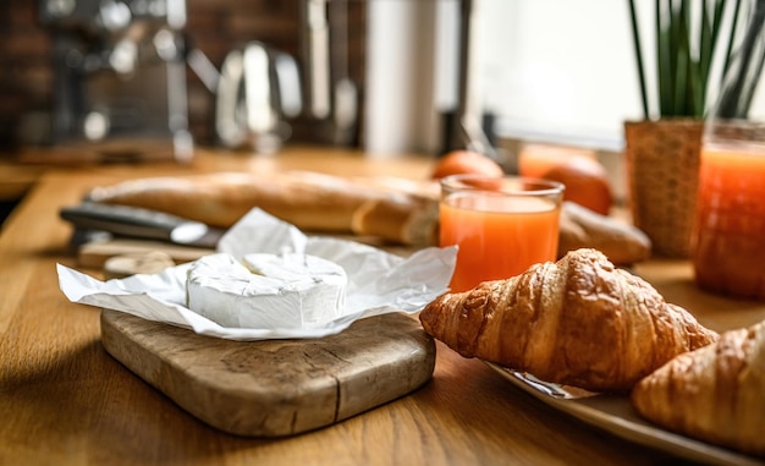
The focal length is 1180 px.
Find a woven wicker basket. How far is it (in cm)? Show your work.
Position in the image: (664, 180)
Edges: (660, 120), (667, 256)
Size in the image = √((667 - 660)² + (256 - 120)²) = 136 px
True size ≈ 11.1 cm
Distance = focal length · true size / size in the image = 1180 · 11.1 / 136 = 96.3 cm
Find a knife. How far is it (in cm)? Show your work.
Position in the image: (141, 224)
Edges: (60, 210), (220, 237)
Size in the image = √((220 - 60)² + (237 - 210)²) = 162 px
True size ≈ 12.9 cm
Distance = focal length · true size / size in the image = 1180 · 12.9 / 162 = 94.0 cm
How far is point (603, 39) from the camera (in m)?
1.334
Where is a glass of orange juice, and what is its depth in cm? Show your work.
Position in the image: (499, 225)
Edges: (440, 242), (560, 207)
Size in the image = √((560 - 440)² + (242 - 207)²) = 125 px
True size ≈ 8.4 cm
Distance = focal length · true size / size in the image = 1180 · 8.4 / 125 = 79.3 cm
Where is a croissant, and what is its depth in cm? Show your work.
Position in the image: (568, 324)
Edges: (422, 314), (715, 334)
Size in the image = √((715 - 422)² + (334 - 314)²) = 294 px
True size ≈ 15.8 cm
Distance = focal length · true size / size in the image = 1180 · 15.8 / 294 = 63.4 cm
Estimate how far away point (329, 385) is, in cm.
62.6
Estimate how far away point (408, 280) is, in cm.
75.4
